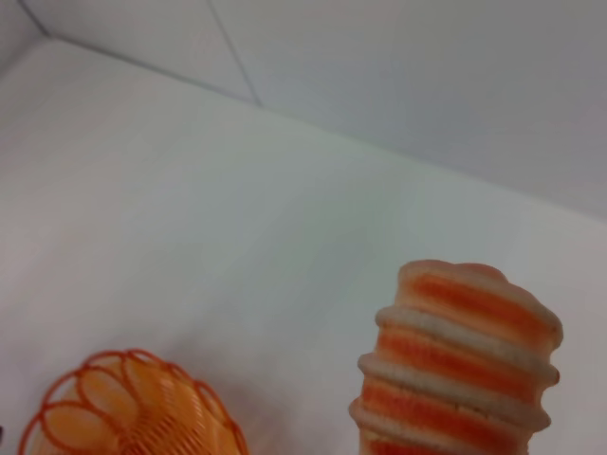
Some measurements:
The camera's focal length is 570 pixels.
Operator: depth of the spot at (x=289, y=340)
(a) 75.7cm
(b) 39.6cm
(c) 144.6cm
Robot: b
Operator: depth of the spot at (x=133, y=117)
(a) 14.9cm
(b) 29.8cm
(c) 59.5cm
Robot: c
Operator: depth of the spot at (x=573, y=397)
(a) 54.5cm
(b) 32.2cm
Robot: b
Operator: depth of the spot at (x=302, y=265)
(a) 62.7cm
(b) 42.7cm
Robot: b
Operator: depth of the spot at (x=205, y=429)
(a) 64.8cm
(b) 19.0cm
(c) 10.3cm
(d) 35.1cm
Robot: d
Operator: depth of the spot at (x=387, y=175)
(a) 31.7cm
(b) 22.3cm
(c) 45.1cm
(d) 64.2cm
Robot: c
